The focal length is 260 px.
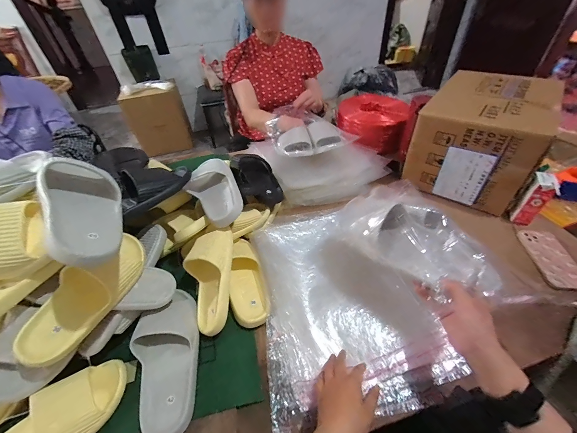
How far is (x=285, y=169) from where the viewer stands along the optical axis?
2.862 feet

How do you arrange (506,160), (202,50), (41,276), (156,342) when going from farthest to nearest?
(202,50) > (506,160) > (156,342) > (41,276)

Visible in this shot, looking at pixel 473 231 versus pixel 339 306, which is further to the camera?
pixel 473 231

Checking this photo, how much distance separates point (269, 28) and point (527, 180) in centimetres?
96.4

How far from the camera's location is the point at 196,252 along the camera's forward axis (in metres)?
0.544

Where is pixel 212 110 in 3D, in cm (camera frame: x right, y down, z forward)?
(-59.1, -82.2, 200.8)

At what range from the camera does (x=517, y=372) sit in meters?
0.336

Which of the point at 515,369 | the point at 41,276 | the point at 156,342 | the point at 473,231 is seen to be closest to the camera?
the point at 515,369

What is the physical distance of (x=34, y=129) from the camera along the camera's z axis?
3.122 feet

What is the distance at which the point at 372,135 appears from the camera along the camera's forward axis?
0.909 m

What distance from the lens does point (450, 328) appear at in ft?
1.270

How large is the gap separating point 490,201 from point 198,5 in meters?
2.113

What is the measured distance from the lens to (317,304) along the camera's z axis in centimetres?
54.5

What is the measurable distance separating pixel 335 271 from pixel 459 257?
0.801 ft

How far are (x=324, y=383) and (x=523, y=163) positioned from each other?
0.639m

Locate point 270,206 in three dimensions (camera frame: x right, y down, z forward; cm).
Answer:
(-5.1, -2.9, 72.3)

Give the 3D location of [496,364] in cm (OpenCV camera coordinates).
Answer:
(27.6, 19.7, 34.4)

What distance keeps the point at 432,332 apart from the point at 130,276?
0.571m

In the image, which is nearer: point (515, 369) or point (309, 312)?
point (515, 369)

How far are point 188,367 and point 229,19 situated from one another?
83.09 inches

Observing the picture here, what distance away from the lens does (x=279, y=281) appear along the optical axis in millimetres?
566

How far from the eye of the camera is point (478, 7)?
6.494 ft

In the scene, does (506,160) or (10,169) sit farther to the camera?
(506,160)
